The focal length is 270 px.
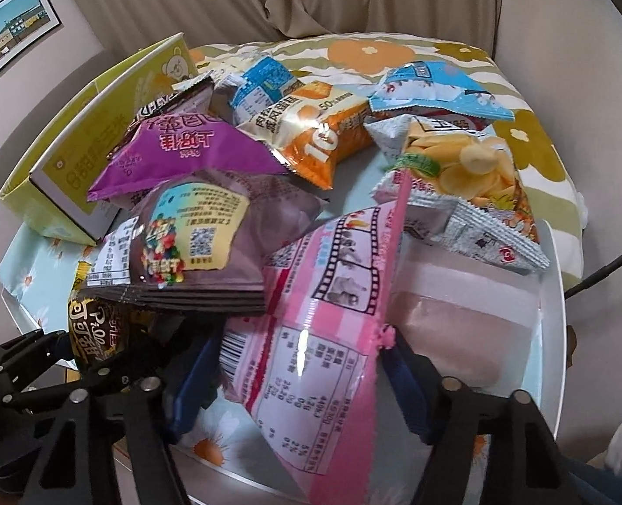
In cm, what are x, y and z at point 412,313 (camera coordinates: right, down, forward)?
(4.8, 2.8, 11.8)

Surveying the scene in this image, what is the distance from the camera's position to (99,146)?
0.636 feet

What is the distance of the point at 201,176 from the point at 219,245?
0.134 ft

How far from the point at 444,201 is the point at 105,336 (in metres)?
0.19

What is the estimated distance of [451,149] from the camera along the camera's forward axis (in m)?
0.11

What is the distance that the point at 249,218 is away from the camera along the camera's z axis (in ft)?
0.32

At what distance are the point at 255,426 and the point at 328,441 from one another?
8.6 centimetres

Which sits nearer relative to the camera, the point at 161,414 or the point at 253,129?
the point at 161,414

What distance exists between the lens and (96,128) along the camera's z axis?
183 mm

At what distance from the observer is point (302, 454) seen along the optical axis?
0.195 feet

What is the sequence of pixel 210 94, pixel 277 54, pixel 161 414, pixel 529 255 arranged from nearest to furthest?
pixel 161 414, pixel 529 255, pixel 210 94, pixel 277 54

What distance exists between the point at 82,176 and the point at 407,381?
0.984 ft

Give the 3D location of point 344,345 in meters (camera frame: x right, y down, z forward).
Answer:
(0.010, 0.026, 0.073)

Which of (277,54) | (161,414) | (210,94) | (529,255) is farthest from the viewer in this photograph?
(277,54)

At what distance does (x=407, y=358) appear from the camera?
85 mm

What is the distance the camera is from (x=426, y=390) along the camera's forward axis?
6.9 cm

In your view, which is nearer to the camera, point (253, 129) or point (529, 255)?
point (529, 255)

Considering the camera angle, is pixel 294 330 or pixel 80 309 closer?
pixel 294 330

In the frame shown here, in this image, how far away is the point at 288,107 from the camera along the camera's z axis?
177mm

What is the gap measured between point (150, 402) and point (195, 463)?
0.10m

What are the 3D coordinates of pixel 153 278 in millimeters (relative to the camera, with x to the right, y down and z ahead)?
(-58, 9, 87)

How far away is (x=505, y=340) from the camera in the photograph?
0.10 metres
